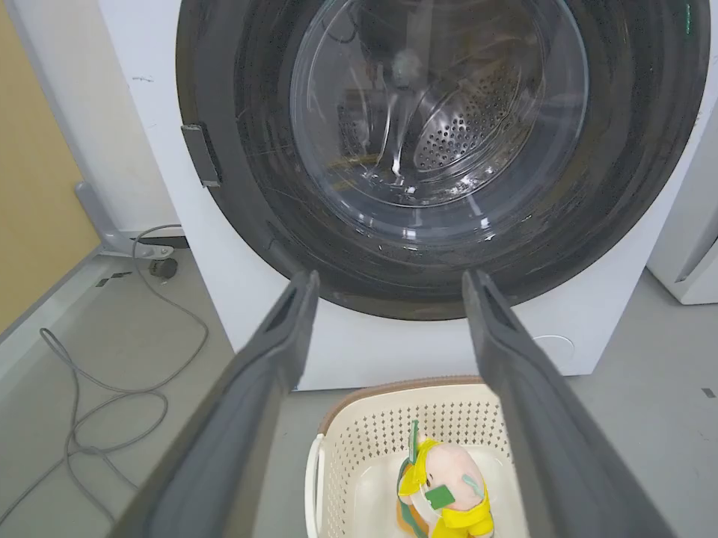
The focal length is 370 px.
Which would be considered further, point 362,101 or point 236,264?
point 236,264

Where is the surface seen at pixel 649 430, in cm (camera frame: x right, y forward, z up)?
(47.9, 55.0, -26.9)

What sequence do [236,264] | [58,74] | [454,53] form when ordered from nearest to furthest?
[454,53] < [236,264] < [58,74]

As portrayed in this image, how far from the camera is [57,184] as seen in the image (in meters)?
0.90

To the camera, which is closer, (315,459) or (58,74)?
(315,459)

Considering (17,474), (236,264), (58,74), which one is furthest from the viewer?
(58,74)

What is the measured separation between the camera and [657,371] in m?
0.63

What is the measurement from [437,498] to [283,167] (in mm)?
400

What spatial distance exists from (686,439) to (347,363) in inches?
22.40

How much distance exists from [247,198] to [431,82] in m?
0.23

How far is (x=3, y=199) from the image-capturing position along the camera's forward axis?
0.78m

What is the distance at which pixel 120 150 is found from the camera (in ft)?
3.10

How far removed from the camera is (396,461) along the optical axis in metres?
0.56

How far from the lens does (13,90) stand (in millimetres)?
776

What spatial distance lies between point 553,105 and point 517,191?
0.342ft

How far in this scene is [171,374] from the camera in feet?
2.49

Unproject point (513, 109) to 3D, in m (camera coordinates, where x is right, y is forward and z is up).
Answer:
(0.175, 0.394, 0.183)

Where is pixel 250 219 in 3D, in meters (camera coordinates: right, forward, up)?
(-0.118, 0.411, 0.055)

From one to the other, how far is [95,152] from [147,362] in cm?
55.6

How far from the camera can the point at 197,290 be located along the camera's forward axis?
0.96 metres

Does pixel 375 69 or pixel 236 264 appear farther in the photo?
pixel 236 264

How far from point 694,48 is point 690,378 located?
2.039ft

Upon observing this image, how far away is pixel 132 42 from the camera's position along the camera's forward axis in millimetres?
338
